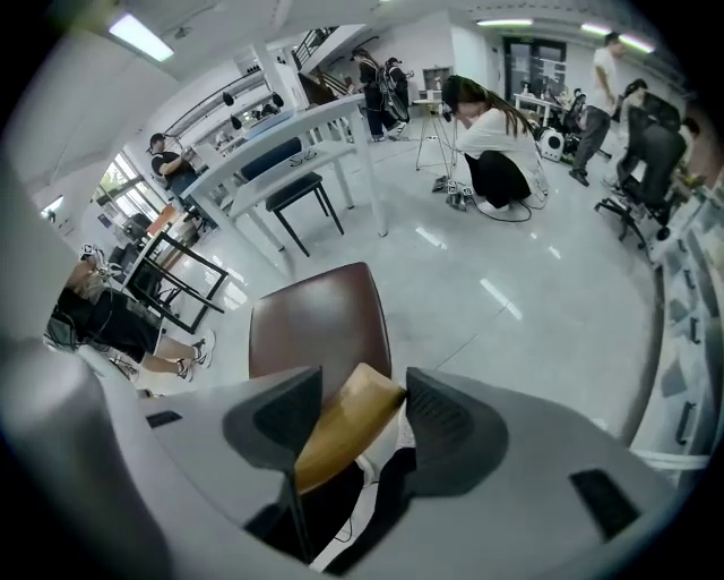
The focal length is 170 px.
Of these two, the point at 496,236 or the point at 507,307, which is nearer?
the point at 507,307

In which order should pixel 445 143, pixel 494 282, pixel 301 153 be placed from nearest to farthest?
pixel 494 282
pixel 301 153
pixel 445 143

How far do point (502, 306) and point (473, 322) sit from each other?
17.6 cm

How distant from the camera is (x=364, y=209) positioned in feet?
4.272

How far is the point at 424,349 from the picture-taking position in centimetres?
67.8

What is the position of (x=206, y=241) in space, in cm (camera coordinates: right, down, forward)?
(-257.4, -74.3, 216.4)

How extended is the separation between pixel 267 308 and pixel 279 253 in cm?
100.0

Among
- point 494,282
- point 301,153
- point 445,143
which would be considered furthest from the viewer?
point 445,143

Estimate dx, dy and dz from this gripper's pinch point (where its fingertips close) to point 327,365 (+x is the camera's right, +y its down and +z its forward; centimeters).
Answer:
(-6.9, 11.1, 23.0)

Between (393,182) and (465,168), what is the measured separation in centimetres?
76.1

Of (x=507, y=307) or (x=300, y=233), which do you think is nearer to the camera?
(x=507, y=307)

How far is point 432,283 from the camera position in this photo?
0.823 meters

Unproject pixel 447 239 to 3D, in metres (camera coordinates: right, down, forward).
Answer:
(0.500, -0.284, 0.939)

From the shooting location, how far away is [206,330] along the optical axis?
1.025m

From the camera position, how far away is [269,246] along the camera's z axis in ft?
4.603

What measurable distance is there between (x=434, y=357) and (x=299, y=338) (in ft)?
1.804

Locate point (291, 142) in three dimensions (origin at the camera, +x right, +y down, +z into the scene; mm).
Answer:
(-479, -962, 881)

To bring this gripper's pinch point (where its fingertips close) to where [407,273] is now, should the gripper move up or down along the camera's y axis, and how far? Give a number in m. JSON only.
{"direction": "up", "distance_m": 0.126}

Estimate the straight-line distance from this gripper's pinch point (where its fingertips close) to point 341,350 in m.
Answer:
0.257

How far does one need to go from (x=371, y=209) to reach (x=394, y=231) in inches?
13.69

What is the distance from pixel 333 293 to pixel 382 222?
2.431 ft

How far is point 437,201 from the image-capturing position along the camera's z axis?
114.6cm

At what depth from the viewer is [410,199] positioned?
4.023 ft

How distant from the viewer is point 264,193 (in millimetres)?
624

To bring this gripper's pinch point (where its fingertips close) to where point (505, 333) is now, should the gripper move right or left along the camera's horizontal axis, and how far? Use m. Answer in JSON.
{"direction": "right", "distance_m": 0.625}

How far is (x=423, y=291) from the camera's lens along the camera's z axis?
0.815m
